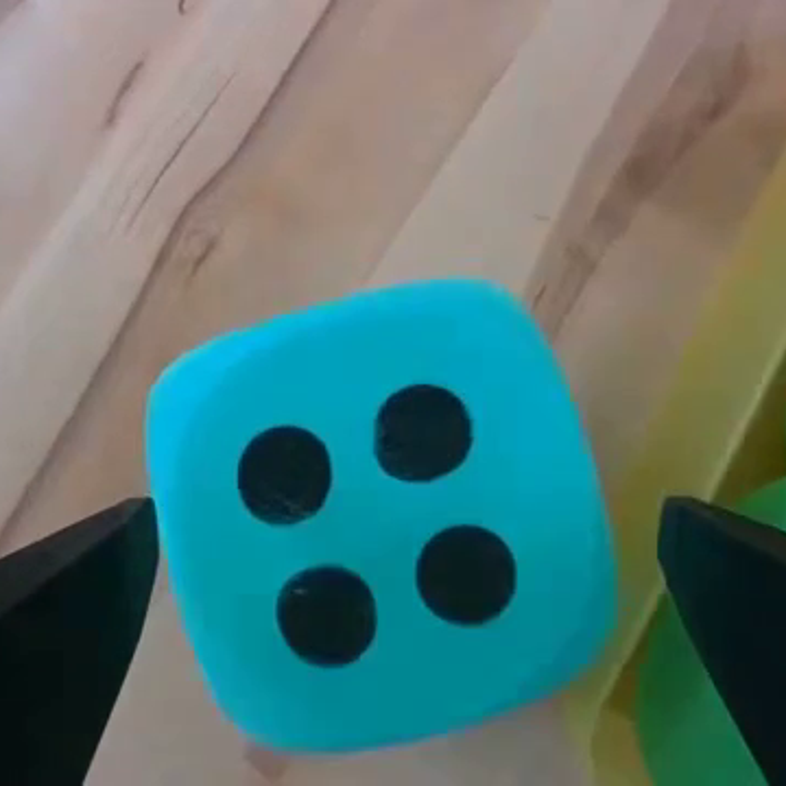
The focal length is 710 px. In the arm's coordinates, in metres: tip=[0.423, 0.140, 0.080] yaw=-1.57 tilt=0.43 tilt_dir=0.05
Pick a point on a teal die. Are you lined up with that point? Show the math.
Teal die: pixel (376, 514)
Going straight down, the gripper lands at: (409, 515)
Error right in the image ≈ -0.006 m
Error up in the image ≈ 0.000 m
Image right, in the arm's axes = (cos(yaw), sin(yaw)) = (cos(-1.57), sin(-1.57)) = (0.001, -1.000)
Image up, in the arm's axes = (-sin(yaw), cos(yaw)) = (1.000, 0.001)
Move = error right × image right + error up × image up = -0.006 × (0.001, -1.000) + 0.000 × (1.000, 0.001) = (0.000, 0.006) m
Goal = tip + move = (0.423, 0.140) + (0.000, 0.006) = (0.423, 0.146) m
Length of the move = √(0.000² + 0.006²) = 0.006 m
Lined up (within 0.02 m)? 0.006 < 0.02, so yes
